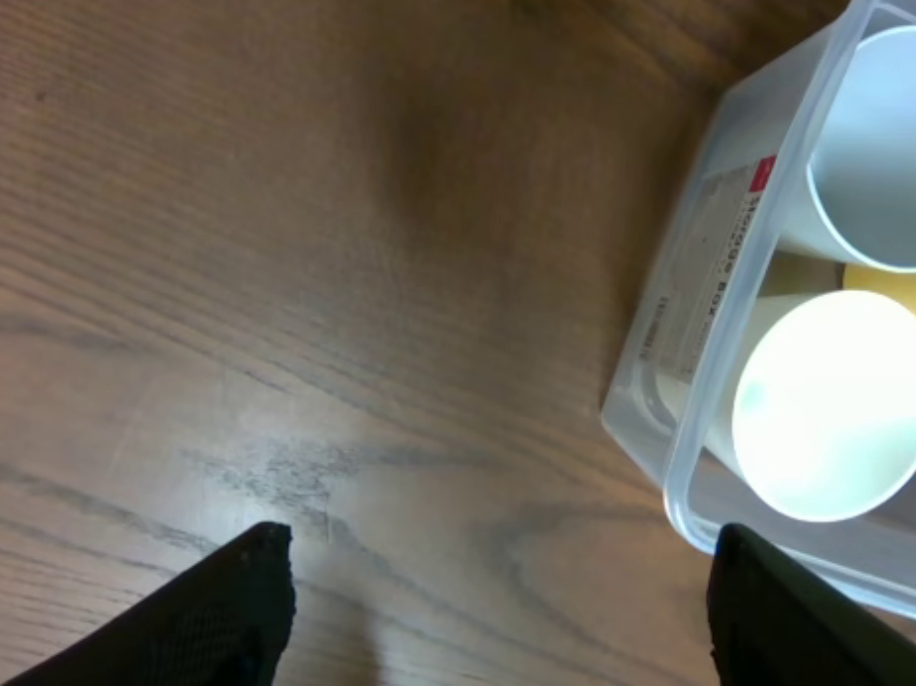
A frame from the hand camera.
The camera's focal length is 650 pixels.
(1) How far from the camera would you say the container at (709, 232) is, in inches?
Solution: 9.8
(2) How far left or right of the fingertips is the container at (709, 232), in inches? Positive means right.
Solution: +3.3
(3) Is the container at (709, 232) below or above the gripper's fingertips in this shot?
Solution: above
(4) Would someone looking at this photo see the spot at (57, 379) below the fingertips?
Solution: no
